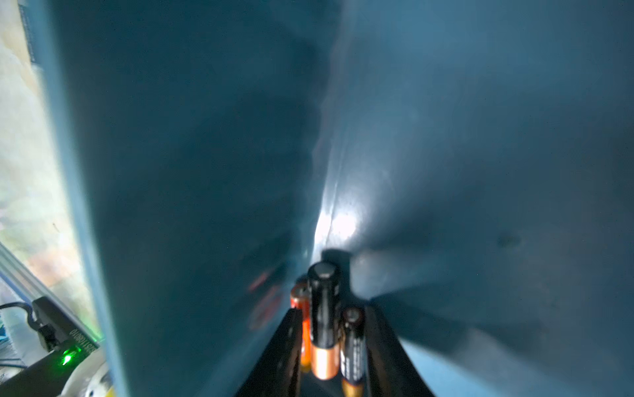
Need depth of the dark battery at x=324, y=275 from the camera. Give it in m. Format: JSON
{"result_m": 0.090}

width of the dark battery at x=324, y=275, in m? Format: JSON
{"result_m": 0.012}

wondering how long the dark battery at x=324, y=275 is
Give it in m. Format: JSON
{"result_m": 0.051}

